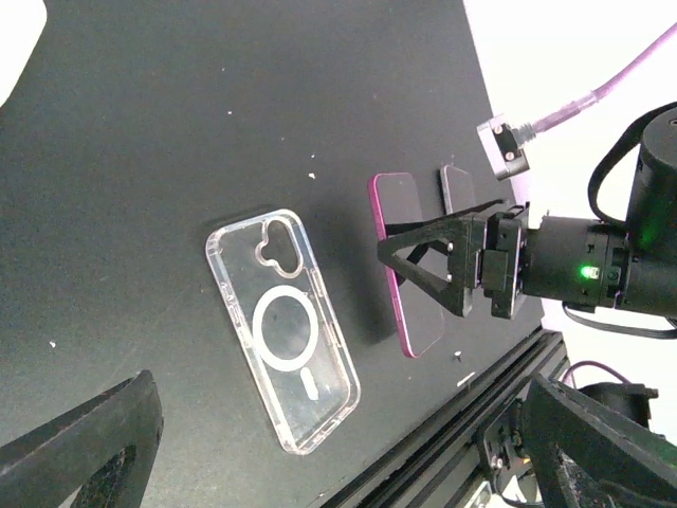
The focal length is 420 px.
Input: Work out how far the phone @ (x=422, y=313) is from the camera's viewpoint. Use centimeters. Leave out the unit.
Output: 34.9
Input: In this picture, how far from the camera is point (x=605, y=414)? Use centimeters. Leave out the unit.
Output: 7.2
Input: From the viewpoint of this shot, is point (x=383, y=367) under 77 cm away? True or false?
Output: true
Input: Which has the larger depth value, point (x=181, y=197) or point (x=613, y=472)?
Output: point (x=181, y=197)
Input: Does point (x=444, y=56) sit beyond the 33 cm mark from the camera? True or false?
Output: true
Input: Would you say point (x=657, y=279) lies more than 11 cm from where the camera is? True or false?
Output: true
